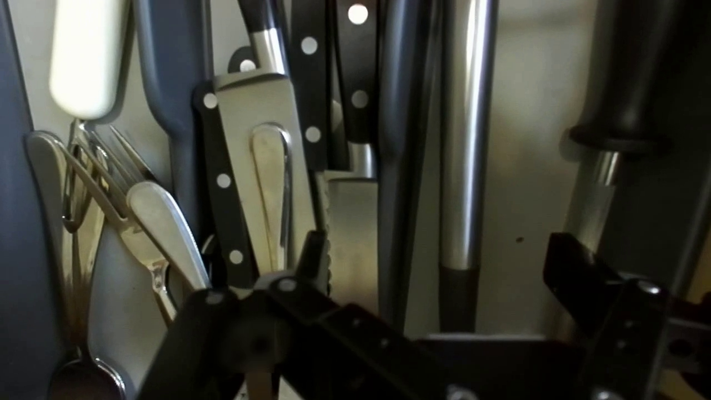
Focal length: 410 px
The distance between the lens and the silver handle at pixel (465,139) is 170 mm.
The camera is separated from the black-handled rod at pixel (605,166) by 173 mm.
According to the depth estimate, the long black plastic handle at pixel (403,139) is 179 mm from the camera.
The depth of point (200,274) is 219 mm.
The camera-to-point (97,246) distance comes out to 241 mm.
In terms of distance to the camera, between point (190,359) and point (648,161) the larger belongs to point (648,161).
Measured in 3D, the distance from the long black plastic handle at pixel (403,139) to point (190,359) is 124 mm.
